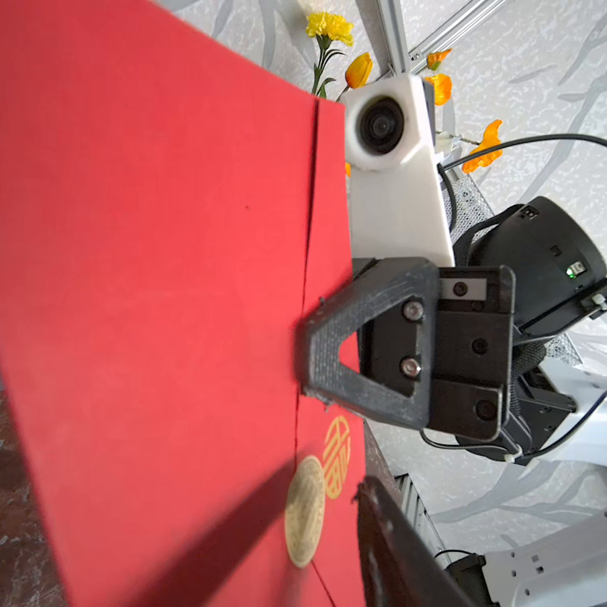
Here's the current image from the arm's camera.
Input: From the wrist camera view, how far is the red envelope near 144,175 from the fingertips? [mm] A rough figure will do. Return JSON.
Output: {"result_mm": 84}
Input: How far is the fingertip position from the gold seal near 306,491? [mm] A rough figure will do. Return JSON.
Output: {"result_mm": 7}
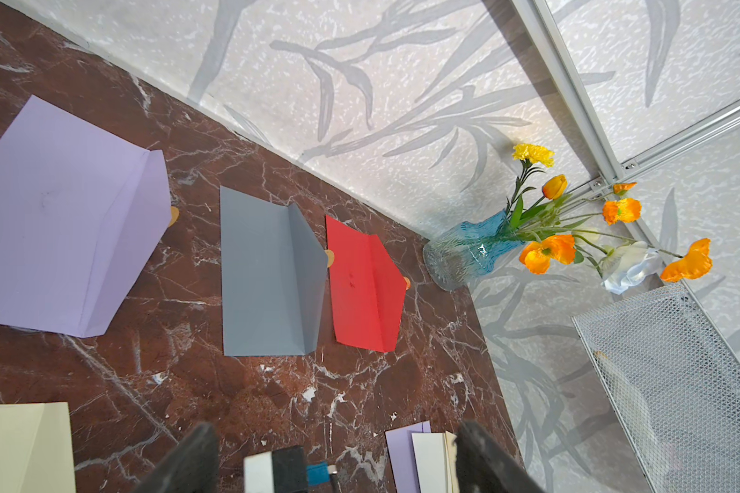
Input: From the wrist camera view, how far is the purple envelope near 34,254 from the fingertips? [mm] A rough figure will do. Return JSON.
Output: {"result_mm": 316}
